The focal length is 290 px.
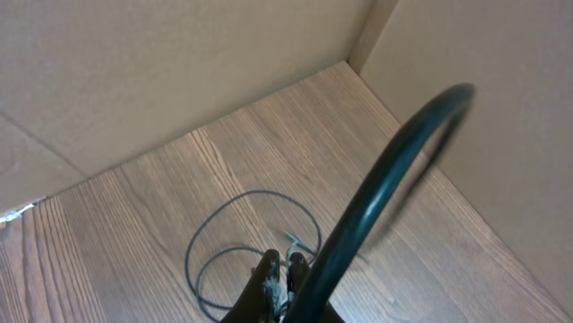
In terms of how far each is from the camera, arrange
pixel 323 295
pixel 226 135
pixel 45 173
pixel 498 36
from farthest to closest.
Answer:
pixel 226 135
pixel 45 173
pixel 498 36
pixel 323 295

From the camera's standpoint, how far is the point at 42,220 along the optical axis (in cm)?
48.7

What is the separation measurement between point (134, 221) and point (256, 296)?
20.38 inches

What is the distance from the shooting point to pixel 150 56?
40.0 centimetres

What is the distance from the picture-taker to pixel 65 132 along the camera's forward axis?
1.362 feet

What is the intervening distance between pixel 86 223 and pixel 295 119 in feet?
1.425

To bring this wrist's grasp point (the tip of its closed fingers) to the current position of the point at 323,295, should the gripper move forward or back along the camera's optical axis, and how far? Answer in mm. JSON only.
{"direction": "back", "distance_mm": 34}

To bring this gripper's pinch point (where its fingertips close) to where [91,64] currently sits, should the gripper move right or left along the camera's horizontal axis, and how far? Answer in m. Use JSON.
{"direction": "left", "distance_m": 0.241}

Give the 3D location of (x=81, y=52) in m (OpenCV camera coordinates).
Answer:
(-0.242, -0.128, 0.338)

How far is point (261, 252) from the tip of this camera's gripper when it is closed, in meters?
0.435

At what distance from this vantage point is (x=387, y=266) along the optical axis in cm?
52.5

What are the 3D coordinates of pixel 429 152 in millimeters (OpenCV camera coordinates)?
(307, -21, 627)

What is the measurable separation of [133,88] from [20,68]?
0.426ft

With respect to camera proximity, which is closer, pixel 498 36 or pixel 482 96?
pixel 498 36

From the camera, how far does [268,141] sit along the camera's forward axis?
60.0 cm

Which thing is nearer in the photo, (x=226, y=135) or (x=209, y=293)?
(x=209, y=293)

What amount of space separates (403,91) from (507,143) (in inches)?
8.50

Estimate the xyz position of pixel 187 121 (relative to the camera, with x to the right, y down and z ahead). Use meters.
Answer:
(-0.196, -0.079, 0.570)

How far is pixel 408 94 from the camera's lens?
1.982ft

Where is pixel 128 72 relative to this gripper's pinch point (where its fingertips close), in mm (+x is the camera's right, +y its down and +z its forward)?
(-219, -158, 304)

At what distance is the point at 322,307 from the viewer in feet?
0.196

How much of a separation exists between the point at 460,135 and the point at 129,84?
57.3 cm

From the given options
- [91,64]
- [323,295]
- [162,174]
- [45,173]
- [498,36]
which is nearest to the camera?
[323,295]

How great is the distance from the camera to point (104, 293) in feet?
1.491

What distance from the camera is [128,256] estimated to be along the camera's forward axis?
0.481 m

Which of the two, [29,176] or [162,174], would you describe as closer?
[29,176]

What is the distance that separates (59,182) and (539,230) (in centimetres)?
82.7
